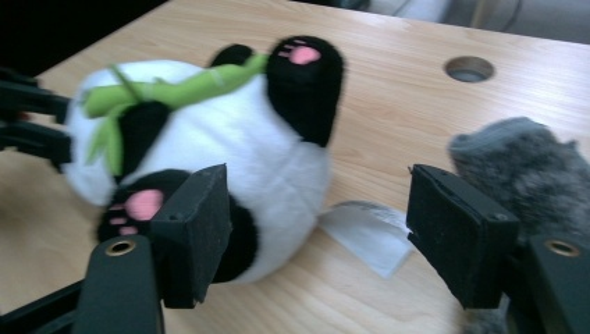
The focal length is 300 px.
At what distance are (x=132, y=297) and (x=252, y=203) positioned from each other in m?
0.107

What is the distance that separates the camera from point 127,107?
158mm

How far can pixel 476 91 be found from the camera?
30.1 cm

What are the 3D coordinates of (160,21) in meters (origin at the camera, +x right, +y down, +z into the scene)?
(-0.239, -0.259, 0.537)

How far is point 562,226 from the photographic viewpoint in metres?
0.161

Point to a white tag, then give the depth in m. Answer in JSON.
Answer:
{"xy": [369, 233], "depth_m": 0.224}

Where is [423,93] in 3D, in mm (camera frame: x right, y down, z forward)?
(133, -75, 310)

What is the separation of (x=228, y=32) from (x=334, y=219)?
1.196 feet

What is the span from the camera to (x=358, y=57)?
37.0 centimetres

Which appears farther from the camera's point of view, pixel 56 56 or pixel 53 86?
pixel 56 56

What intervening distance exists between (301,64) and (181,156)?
3.05 inches

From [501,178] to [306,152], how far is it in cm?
11.6

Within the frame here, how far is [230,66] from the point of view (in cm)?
17.8

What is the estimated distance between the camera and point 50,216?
283 millimetres

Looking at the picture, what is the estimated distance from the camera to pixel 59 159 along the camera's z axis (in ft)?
0.725

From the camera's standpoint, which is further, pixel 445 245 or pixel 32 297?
pixel 32 297

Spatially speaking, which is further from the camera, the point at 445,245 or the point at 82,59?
the point at 82,59

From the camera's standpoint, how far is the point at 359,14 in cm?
43.9
